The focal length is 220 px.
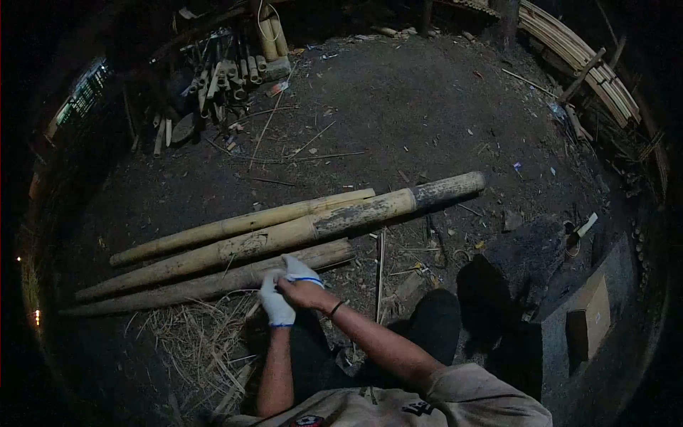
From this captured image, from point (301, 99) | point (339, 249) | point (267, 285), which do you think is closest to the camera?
point (267, 285)

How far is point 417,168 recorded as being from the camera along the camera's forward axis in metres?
0.931

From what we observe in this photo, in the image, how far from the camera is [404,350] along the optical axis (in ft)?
1.165

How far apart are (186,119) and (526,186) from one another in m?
2.097

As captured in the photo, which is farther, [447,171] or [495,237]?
[447,171]

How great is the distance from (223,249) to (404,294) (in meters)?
0.699

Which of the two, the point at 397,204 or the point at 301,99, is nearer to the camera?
the point at 397,204

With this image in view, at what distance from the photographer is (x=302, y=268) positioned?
0.490 m

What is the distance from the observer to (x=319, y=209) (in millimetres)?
815

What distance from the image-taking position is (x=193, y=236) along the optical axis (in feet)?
2.449

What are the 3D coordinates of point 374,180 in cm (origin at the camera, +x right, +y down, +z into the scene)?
(11.5, -16.9, 91.5)

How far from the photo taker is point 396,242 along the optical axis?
0.835 metres

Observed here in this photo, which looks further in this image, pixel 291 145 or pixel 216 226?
pixel 291 145

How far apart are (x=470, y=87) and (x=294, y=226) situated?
131.7 centimetres

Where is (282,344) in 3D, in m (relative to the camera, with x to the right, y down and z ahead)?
(-0.143, 0.274, 0.415)

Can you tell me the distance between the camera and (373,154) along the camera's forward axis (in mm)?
957

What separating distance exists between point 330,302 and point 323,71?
4.432ft

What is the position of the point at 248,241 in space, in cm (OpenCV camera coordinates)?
(-35.5, 7.4, 72.8)

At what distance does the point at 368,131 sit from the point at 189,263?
0.988 metres

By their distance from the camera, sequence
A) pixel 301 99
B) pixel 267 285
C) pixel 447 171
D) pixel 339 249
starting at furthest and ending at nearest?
pixel 301 99
pixel 447 171
pixel 339 249
pixel 267 285

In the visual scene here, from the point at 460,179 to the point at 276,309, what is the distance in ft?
2.655

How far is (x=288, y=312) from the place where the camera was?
437mm

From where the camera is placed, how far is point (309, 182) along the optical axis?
923mm
